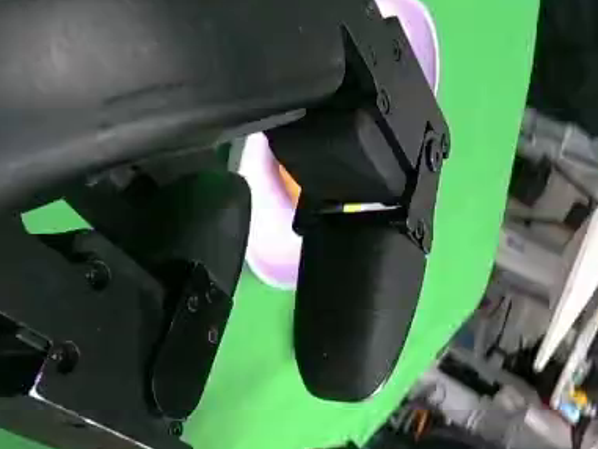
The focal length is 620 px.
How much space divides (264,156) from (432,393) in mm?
2534

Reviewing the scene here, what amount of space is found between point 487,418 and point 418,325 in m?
2.160

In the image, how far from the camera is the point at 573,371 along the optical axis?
2.461 m

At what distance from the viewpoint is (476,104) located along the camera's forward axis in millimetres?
583

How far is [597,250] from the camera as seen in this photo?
132.7cm

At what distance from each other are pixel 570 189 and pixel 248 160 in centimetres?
312.5

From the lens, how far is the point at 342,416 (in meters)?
0.660

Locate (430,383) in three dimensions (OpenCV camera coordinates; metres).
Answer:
(0.589, 0.716, 2.696)

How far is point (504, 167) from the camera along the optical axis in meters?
0.727

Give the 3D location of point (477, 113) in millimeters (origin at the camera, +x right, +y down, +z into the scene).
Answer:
(174, -108, 596)

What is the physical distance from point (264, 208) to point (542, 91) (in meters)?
0.833

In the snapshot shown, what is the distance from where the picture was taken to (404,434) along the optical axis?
2.685 meters

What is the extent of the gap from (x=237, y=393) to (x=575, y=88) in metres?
0.819

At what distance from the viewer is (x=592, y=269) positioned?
56.01 inches

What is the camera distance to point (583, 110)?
1.017m

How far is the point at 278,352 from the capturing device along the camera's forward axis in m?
0.487

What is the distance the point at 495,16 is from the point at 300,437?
1.408 ft

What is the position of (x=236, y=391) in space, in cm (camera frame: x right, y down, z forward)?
(-4.6, 12.5, 46.1)
